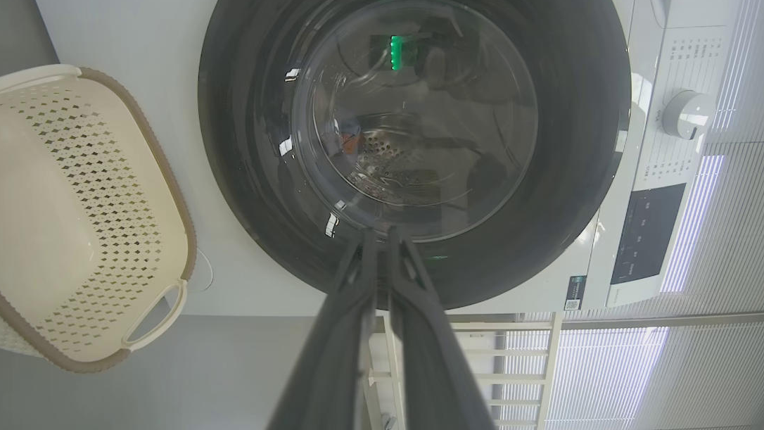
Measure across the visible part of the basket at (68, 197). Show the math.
Real size: about 28.9 cm
Edge pixels: (68, 65), (68, 369)
Size in pixels = 369 - 65 = 304 px
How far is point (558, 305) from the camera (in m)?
0.514
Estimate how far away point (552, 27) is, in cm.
34.4
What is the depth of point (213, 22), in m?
0.358
